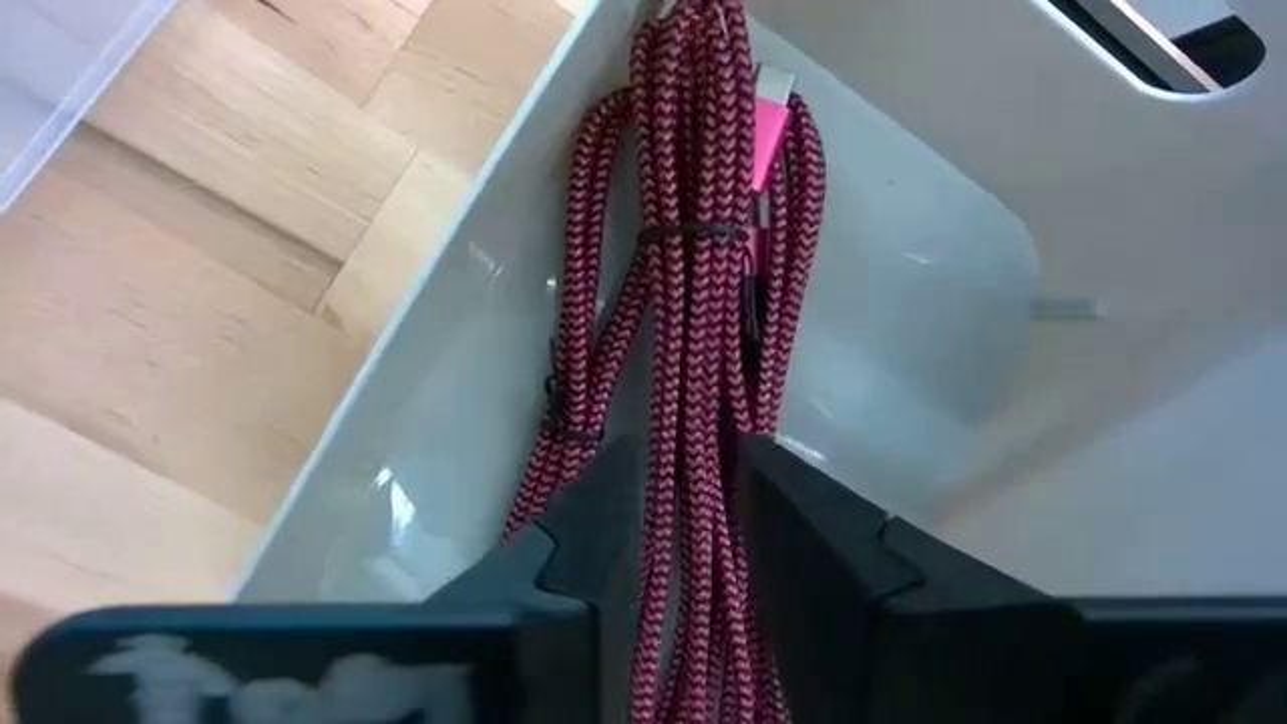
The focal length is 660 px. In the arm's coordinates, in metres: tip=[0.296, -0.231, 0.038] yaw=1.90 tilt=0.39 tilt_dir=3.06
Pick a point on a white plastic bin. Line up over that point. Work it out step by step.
White plastic bin: at (69, 39)
Going straight down, the gripper lands at: (669, 446)
Offset right in the picture ≈ -0.120 m
Offset up in the picture ≈ 0.080 m
Picture right, in the arm's axes = (cos(yaw), sin(yaw)) = (cos(1.90), sin(1.90)) = (-0.323, 0.946)
Picture up, in the arm's axes = (-sin(yaw), cos(yaw)) = (-0.946, -0.323)
Move = offset right * picture right + offset up * picture up = -0.120 * (-0.323, 0.946) + 0.080 * (-0.946, -0.323) = (-0.037, -0.139) m
Goal = tip + move = (0.296, -0.231) + (-0.037, -0.139) = (0.259, -0.370) m
Length of the move = sqrt((-0.037)^2 + (-0.139)^2) = 0.144 m
Lined up before moving (within 0.02 m)? 0.144 >= 0.02, so no
